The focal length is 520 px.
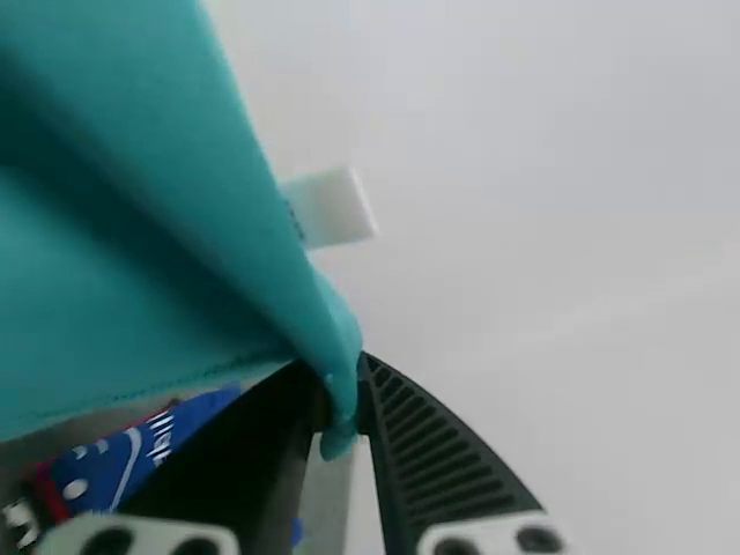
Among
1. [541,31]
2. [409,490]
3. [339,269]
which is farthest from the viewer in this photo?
[339,269]

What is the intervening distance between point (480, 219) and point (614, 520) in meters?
0.376

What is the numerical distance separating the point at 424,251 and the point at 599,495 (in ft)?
1.156

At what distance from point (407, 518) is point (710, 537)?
2.054 feet

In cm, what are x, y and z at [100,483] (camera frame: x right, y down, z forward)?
(-17.4, 13.8, 34.5)

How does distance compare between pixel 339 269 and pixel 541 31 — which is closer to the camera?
pixel 541 31

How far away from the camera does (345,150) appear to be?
596 millimetres

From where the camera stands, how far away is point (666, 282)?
0.691m

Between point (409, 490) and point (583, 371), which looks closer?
point (409, 490)

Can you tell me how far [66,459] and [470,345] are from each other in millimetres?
543

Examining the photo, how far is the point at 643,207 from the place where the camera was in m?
0.631

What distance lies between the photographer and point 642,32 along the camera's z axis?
53.1 centimetres

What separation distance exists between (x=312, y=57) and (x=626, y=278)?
480 millimetres

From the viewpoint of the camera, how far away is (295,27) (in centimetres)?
52.4

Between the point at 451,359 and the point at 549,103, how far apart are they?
0.382m

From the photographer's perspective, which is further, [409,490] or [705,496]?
[705,496]

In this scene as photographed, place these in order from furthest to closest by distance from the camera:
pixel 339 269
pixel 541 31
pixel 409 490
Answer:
pixel 339 269
pixel 541 31
pixel 409 490

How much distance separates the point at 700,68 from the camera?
0.545 meters

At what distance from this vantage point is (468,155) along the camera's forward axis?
1.966 feet

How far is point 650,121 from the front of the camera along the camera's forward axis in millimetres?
576

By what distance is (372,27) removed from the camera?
0.526 meters

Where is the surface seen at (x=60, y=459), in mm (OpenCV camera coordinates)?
(-202, 123, 348)

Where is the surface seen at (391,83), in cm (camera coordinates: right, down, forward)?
(2.7, -20.0, 55.3)
